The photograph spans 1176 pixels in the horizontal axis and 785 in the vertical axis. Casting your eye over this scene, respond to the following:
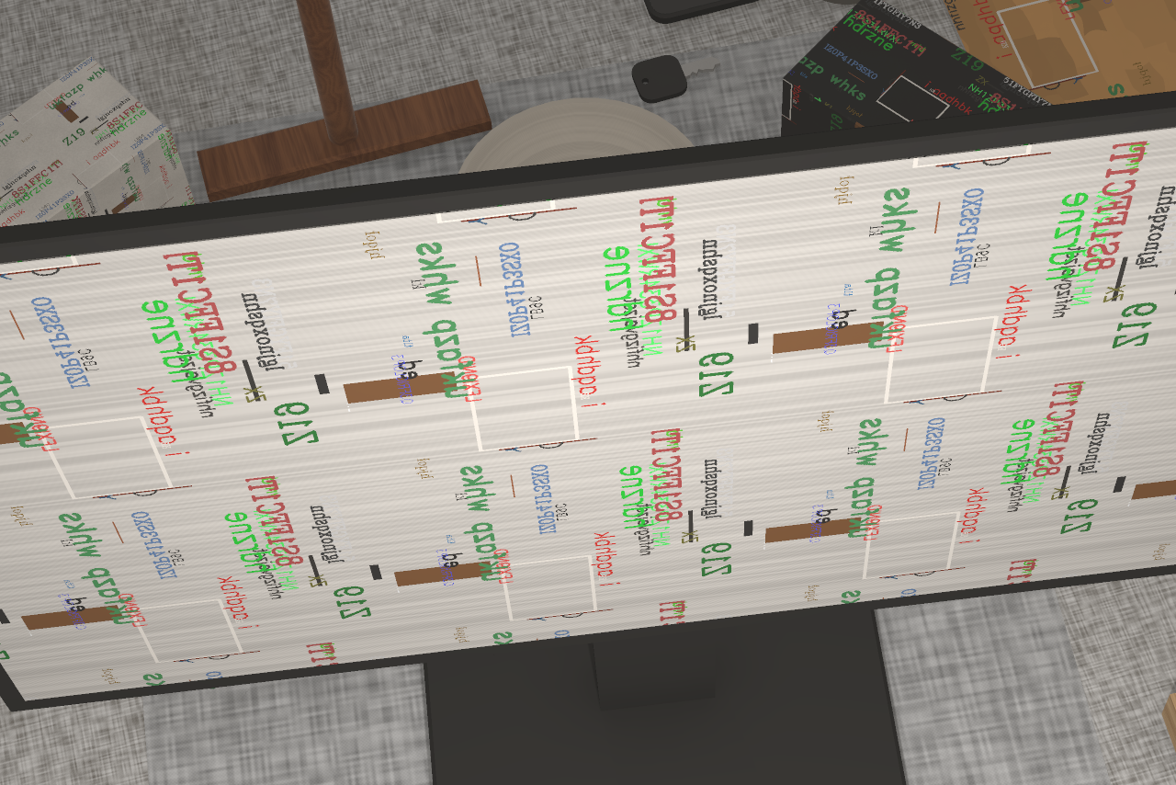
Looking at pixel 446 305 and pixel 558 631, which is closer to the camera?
pixel 446 305

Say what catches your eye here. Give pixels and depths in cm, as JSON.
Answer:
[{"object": "key", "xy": [667, 76], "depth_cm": 132.9}]

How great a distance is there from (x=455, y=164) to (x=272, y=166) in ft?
0.327

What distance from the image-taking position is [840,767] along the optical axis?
3.662 feet

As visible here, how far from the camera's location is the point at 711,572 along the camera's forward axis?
99.3 centimetres

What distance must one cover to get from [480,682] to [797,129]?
0.997ft

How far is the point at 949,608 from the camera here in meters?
1.165

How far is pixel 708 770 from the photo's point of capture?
1118mm

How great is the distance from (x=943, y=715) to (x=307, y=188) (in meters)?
0.451

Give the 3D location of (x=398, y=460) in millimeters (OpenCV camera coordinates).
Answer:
(-70, 25, 881)

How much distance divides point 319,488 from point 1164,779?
45.6 cm

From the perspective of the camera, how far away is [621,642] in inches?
42.12

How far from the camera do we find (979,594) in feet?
3.422

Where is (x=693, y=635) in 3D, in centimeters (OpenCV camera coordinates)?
(4.7, 10.9, 107.1)

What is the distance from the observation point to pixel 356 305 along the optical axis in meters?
0.788

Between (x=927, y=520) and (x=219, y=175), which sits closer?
(x=927, y=520)

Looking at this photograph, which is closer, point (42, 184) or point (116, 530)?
point (116, 530)

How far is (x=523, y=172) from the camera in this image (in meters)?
0.743
